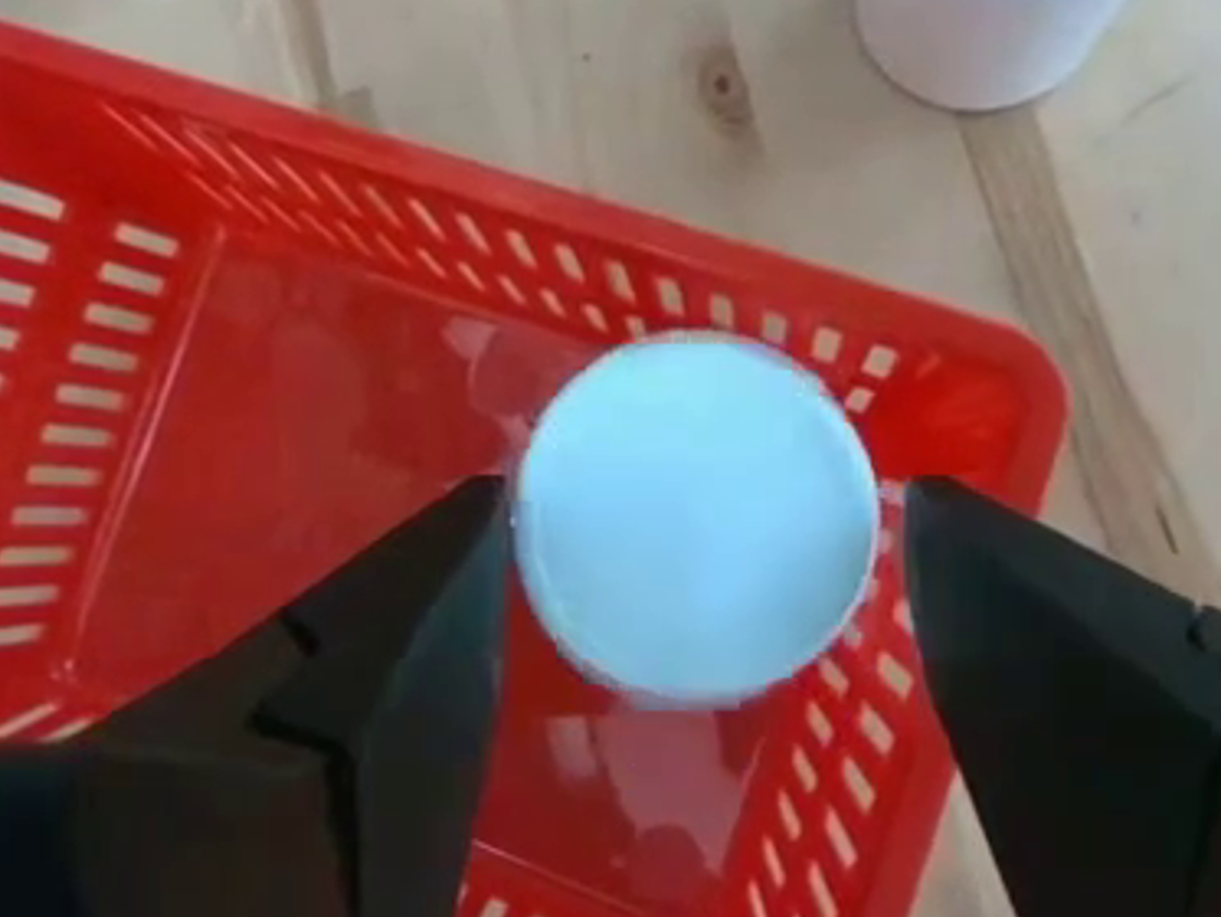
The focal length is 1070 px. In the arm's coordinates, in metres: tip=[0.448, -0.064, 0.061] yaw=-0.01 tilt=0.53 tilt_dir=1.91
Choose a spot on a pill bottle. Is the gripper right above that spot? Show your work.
Pill bottle: at (695, 519)
Where the gripper would land: (733, 530)
Error right in the image ≈ -0.003 m
Error up in the image ≈ 0.002 m
Image right, in the arm's axes = (cos(yaw), sin(yaw)) = (cos(-0.01), sin(-0.01)) = (1.000, -0.010)
Image up, in the arm's axes = (-sin(yaw), cos(yaw)) = (0.010, 1.000)
Move = error right × image right + error up × image up = -0.003 × (1.000, -0.010) + 0.002 × (0.010, 1.000) = (-0.003, 0.002) m
Goal = tip + move = (0.448, -0.064) + (-0.003, 0.002) = (0.445, -0.062) m
Length of the move = √((-0.003)² + 0.002²) = 0.004 m
Lined up (within 0.02 m)? 0.004 < 0.02, so yes
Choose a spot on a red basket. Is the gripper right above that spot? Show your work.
Red basket: at (18, 329)
Where the gripper would land: (733, 530)
Error right in the image ≈ -0.112 m
Error up in the image ≈ 0.029 m
Image right, in the arm's axes = (cos(yaw), sin(yaw)) = (cos(-0.01), sin(-0.01)) = (1.000, -0.010)
Image up, in the arm's axes = (-sin(yaw), cos(yaw)) = (0.010, 1.000)
Move = error right × image right + error up × image up = -0.112 × (1.000, -0.010) + 0.029 × (0.010, 1.000) = (-0.112, 0.030) m
Goal = tip + move = (0.448, -0.064) + (-0.112, 0.030) = (0.336, -0.034) m
Length of the move = √((-0.112)² + 0.030²) = 0.116 m
Lined up (within 0.02 m)? 0.116 ≥ 0.02, so no
